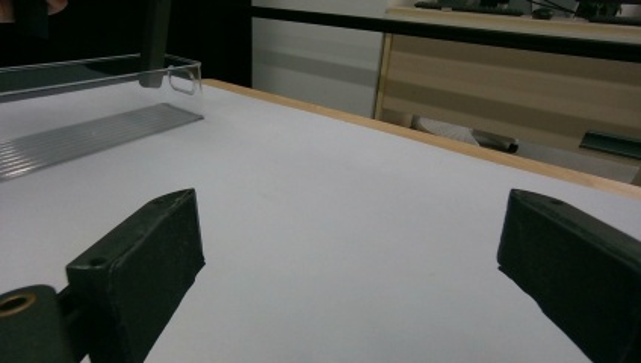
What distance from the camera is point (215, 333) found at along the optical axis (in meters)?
0.176

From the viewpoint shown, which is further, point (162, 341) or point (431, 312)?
point (431, 312)

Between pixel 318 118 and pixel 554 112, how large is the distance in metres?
1.144

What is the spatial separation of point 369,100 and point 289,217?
4.463 feet

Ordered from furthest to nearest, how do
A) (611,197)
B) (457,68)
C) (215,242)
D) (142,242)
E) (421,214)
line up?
(457,68) → (611,197) → (421,214) → (215,242) → (142,242)

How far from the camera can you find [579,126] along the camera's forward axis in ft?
3.882

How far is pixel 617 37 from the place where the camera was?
3.353 feet

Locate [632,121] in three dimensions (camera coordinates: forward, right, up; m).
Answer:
(1.095, 1.048, 0.199)

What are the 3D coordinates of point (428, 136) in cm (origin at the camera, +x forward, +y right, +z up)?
(50.2, 16.6, 6.8)

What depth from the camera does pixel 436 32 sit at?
1017 millimetres

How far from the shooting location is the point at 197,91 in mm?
428

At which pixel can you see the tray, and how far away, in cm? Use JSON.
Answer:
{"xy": [97, 126], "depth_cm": 34.4}

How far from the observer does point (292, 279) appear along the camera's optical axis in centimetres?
21.2

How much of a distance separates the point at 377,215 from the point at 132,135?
0.295m

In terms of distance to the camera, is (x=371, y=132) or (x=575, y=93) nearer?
(x=371, y=132)

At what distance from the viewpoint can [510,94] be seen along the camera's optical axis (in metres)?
1.259

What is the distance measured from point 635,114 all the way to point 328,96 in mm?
1174

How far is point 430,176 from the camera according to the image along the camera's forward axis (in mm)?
344
